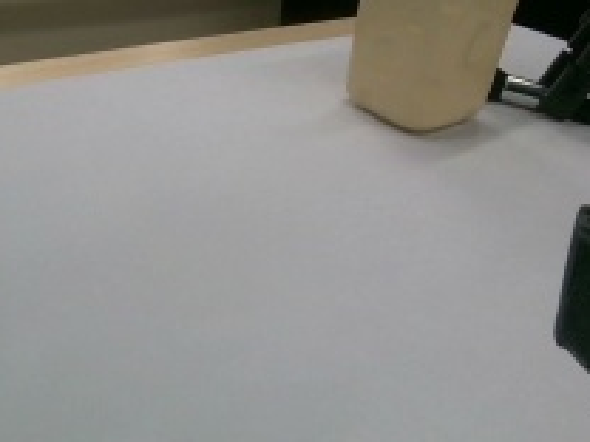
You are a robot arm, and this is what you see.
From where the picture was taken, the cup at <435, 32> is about 15.3 in away.
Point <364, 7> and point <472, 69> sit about 3.2 in from each other.
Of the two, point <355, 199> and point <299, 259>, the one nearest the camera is point <299, 259>.
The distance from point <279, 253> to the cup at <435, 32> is 7.3 in.
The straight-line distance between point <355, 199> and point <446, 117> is 4.7 in.
